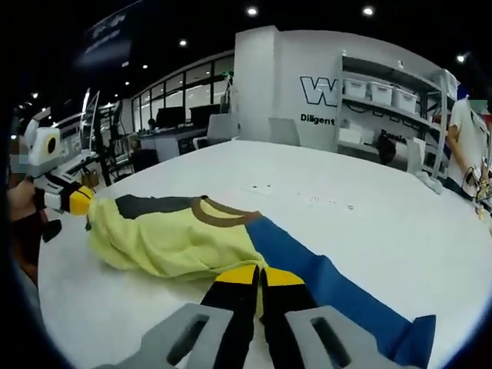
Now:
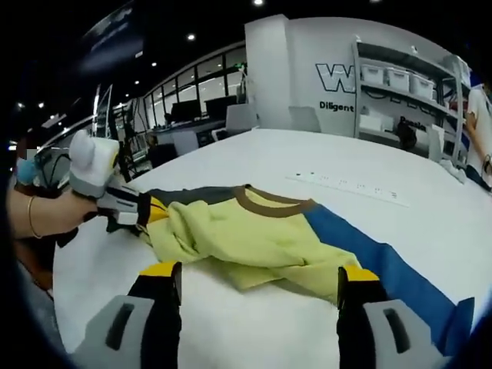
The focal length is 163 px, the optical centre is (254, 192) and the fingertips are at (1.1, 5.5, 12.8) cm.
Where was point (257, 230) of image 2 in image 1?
[202, 236]
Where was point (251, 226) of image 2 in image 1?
[198, 233]
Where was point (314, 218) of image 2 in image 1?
[253, 229]
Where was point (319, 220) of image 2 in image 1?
[258, 230]
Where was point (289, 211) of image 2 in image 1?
[233, 221]
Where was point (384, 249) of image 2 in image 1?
[321, 261]
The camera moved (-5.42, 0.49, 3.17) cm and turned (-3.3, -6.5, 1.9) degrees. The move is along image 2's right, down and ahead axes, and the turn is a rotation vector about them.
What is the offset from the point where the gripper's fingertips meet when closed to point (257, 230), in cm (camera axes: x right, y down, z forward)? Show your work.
Match in image 1: (202, 236)
Lens distortion: too large to triangulate
Estimated depth ≈ 20.9 cm
Right of the camera = (x - centre x) · depth / focal length = (257 - 254) · 20.9 / 163 = 0.4 cm
Down from the camera = (y - centre y) · depth / focal length = (230 - 192) · 20.9 / 163 = 4.9 cm
From the fingertips = (right, down, depth) - fingertips = (0.4, 4.9, 20.9) - (1.1, 5.5, 12.8) = (-0.7, -0.6, 8.1) cm
Between the fingers? no
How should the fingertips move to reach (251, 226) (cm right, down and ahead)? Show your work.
Match in image 1: (198, 233)
Lens distortion: too large to triangulate
Estimated depth ≈ 21.7 cm
Right of the camera = (x - centre x) · depth / focal length = (251 - 254) · 21.7 / 163 = -0.4 cm
Down from the camera = (y - centre y) · depth / focal length = (226 - 192) · 21.7 / 163 = 4.5 cm
From the fingertips = (right, down, depth) - fingertips = (-0.4, 4.5, 21.7) - (1.1, 5.5, 12.8) = (-1.5, -1.0, 8.9) cm
Between the fingers? no
